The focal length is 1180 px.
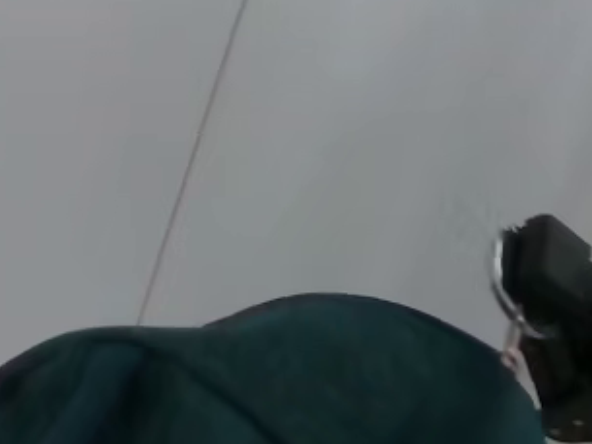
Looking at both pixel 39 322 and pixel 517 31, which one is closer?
pixel 39 322

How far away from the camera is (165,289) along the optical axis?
0.660 metres

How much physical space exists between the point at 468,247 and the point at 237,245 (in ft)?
1.100

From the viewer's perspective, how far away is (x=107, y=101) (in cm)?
57.9

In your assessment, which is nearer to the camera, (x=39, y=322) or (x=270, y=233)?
(x=39, y=322)

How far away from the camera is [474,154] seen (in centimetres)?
94.8

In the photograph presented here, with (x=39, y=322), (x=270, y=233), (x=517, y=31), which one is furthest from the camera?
(x=517, y=31)

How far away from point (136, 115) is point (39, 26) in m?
0.085

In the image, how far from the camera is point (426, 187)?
896 millimetres

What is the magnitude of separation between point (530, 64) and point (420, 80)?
189mm

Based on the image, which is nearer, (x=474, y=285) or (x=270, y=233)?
(x=270, y=233)

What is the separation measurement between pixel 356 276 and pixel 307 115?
6.19 inches

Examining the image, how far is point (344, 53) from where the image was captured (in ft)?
2.454

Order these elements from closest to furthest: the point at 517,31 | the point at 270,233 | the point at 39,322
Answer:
1. the point at 39,322
2. the point at 270,233
3. the point at 517,31

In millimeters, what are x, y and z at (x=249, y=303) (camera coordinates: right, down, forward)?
(-29, 51, 737)

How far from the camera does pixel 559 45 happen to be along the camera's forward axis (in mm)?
1035

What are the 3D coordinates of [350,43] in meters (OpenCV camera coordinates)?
(0.034, -0.113, 0.752)

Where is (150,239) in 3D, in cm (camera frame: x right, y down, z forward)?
(-7.9, 0.9, 63.7)

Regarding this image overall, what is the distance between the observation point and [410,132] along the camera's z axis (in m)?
0.851

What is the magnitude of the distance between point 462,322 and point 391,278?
16.1 cm

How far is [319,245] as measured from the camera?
788mm

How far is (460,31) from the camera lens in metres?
0.873

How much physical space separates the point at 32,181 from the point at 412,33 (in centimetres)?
35.1
